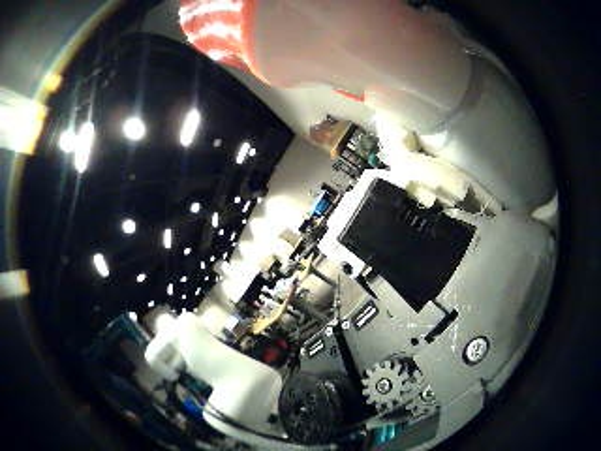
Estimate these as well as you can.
Between pixel [288, 166] and pixel [218, 202], which is further from where the shot was taken?

pixel [288, 166]

Between pixel [196, 275] and pixel [205, 288], what's the distance (metres)? Roughly is fine. Leave out the unit.

1.7

Depth reading at pixel [277, 316] (metres)? Roughly is fine. Leave out the unit.

1.3

Which sits closer to the camera, pixel [215, 121] or pixel [267, 344], in this frame?

pixel [267, 344]

